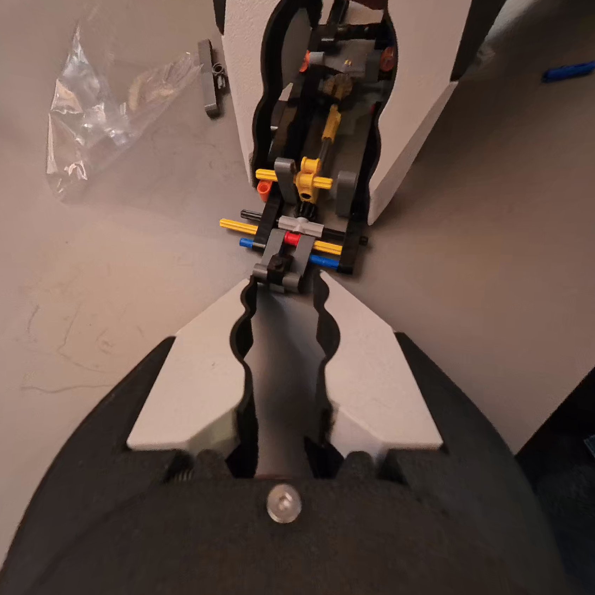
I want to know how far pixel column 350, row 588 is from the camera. I'd say 39 millimeters.
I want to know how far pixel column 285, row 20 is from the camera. I'd say 115 millimeters.
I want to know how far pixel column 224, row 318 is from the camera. I'd say 99 millimeters.
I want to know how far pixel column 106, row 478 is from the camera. I'd say 53 millimeters.
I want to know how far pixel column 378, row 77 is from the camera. I'd say 170 millimeters.
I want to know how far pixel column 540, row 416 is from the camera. I'd say 132 millimeters.
